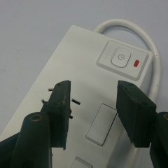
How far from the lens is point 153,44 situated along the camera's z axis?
15.6 cm

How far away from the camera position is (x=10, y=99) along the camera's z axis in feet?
0.518

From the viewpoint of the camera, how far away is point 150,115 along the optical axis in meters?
0.071

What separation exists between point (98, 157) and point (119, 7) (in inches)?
6.64

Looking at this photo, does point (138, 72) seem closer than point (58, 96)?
No

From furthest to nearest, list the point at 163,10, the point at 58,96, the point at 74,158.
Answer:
the point at 163,10 → the point at 74,158 → the point at 58,96

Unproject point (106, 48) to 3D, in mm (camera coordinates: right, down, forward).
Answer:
(20, -32, 137)

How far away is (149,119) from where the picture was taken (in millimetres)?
72

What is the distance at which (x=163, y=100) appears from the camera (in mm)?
142

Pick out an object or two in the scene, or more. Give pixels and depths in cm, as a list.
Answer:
- blank rectangular cover [101,124]: 11.6 cm

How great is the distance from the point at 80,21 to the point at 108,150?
146mm

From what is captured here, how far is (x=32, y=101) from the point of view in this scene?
0.423 ft

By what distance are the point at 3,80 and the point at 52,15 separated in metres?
0.101

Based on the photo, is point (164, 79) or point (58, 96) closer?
point (58, 96)

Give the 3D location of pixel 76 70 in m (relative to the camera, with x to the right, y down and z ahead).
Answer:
(-0.007, -0.011, 0.134)

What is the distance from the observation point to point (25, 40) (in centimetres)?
18.4

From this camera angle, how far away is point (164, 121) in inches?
2.59

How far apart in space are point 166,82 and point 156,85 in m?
0.017
